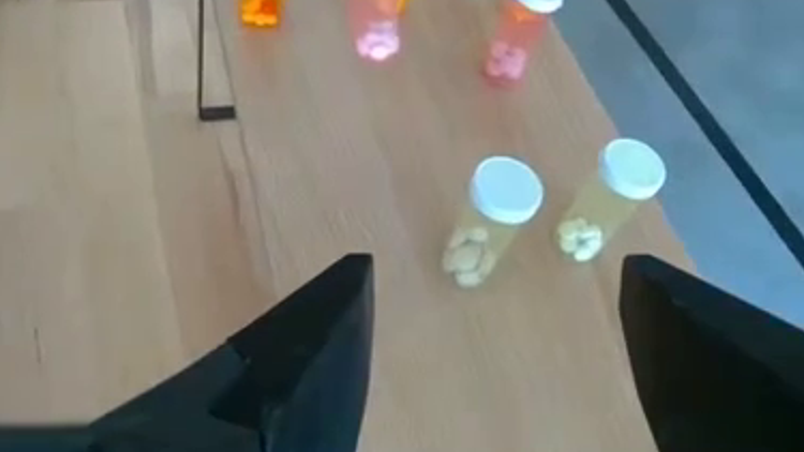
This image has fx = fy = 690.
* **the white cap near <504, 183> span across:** 27 mm
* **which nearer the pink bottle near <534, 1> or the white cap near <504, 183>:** The white cap
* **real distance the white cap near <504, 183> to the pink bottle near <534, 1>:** 124 mm
